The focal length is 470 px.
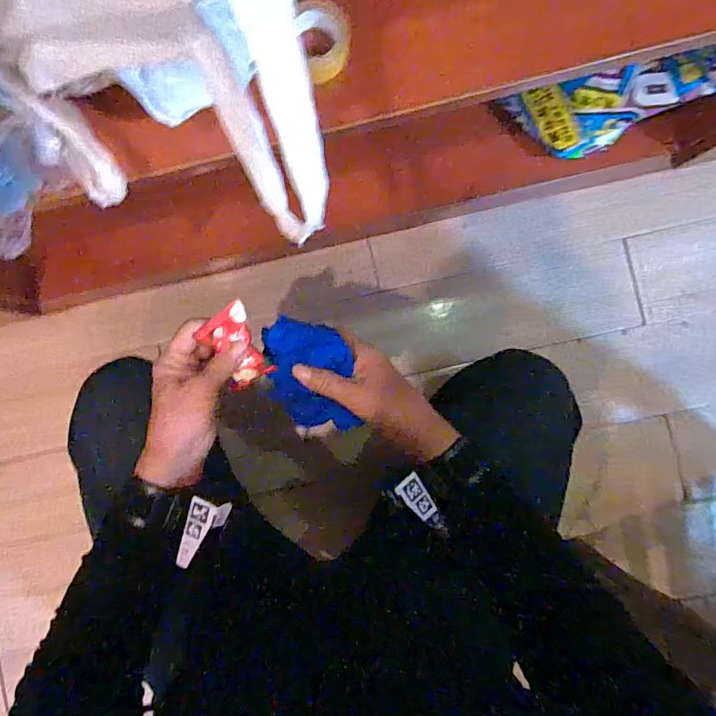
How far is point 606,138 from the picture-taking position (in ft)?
2.41

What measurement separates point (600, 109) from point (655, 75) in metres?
0.06

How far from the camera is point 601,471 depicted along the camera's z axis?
859mm

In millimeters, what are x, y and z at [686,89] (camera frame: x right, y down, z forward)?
(366, -308, 592)

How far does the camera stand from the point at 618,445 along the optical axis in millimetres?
864

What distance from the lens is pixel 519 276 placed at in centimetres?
88.0

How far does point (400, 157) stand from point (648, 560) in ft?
2.58

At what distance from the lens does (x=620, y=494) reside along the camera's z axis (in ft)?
2.84

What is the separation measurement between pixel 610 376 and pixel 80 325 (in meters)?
0.96

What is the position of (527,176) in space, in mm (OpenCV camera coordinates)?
(265, -299, 810)

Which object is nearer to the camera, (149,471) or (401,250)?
(149,471)

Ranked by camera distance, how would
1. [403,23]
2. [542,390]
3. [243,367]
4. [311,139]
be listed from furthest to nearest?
[542,390]
[403,23]
[243,367]
[311,139]

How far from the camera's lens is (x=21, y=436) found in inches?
32.95

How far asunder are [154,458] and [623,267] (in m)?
0.81

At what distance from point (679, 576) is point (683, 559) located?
0.03m

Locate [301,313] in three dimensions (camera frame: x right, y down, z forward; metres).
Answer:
(-0.109, -0.083, 0.844)

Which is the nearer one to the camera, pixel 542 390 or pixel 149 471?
pixel 149 471

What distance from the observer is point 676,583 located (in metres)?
0.89

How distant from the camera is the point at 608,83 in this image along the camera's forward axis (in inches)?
24.37

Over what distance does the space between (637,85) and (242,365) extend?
578 millimetres

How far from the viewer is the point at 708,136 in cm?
70.8

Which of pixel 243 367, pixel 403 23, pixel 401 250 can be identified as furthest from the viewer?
pixel 401 250

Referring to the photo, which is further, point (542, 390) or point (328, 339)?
point (542, 390)
